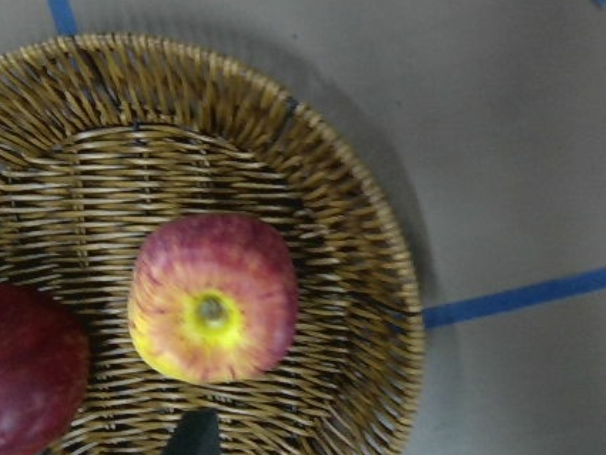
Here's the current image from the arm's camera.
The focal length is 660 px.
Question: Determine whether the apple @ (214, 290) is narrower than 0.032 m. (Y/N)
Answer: N

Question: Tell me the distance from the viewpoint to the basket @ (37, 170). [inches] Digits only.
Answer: 12.2

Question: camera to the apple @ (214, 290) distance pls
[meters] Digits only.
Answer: 0.244

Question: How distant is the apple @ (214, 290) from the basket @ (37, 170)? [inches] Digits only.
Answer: 5.0

